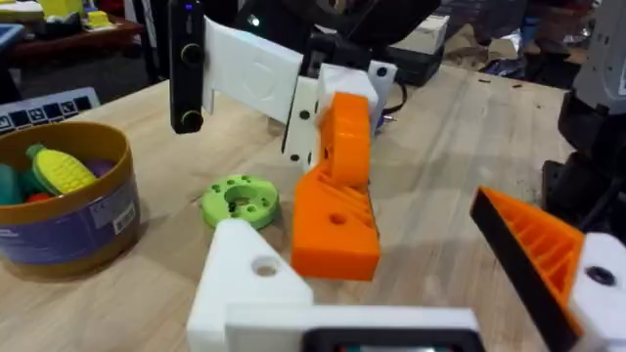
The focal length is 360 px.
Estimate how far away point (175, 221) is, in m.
0.40
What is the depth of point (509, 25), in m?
1.65
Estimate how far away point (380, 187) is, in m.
0.48
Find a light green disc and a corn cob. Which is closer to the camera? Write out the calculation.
Light green disc: at (240, 199), depth ~ 43.2 cm
Corn cob: at (59, 168), depth ~ 31.9 cm
Depths: 31.9 < 43.2
Closer: corn cob
